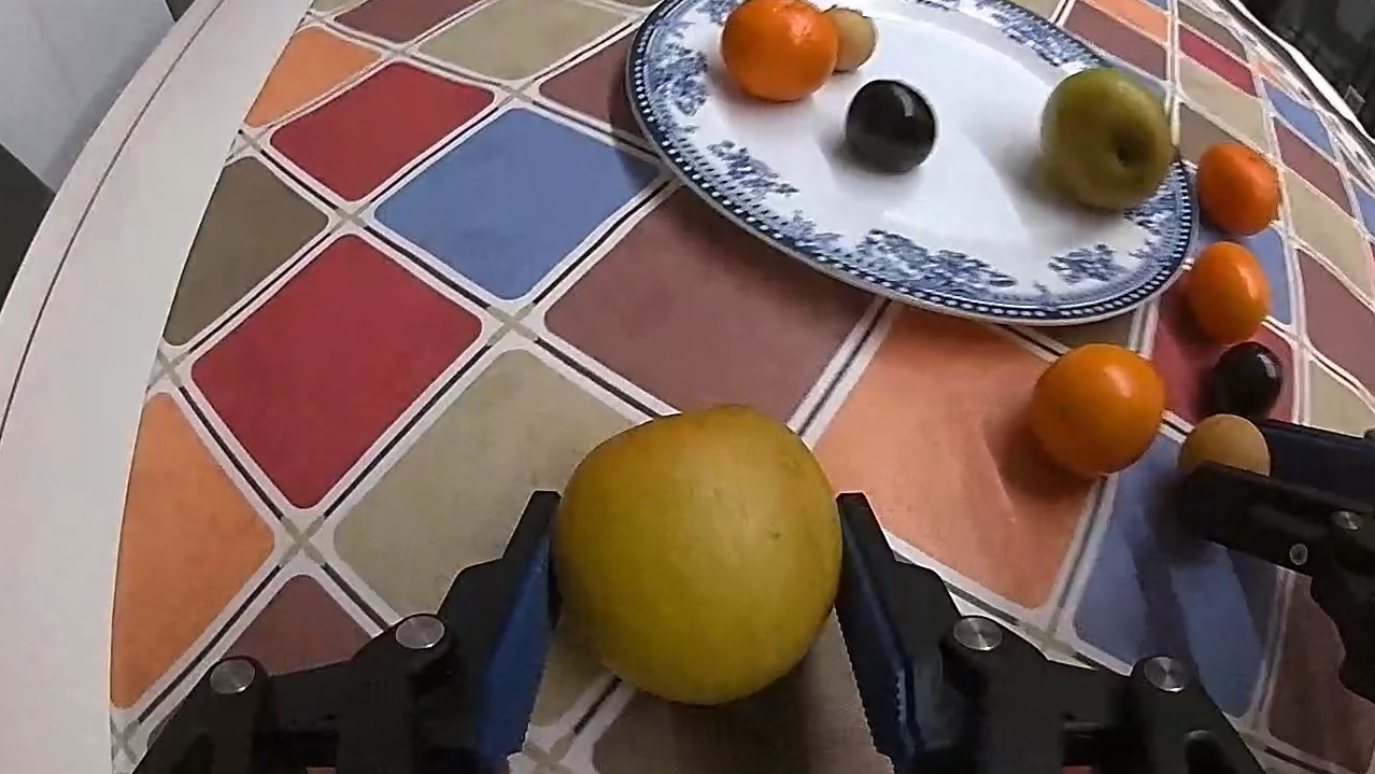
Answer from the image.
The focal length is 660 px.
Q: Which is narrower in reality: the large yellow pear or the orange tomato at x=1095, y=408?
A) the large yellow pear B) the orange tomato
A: B) the orange tomato
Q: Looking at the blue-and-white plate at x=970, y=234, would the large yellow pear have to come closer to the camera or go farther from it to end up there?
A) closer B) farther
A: B) farther
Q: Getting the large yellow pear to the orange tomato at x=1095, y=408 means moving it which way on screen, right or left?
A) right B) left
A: A) right
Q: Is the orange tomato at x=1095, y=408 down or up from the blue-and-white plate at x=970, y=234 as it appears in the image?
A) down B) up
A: A) down
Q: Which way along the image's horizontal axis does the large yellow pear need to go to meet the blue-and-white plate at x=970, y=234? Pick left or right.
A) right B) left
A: A) right
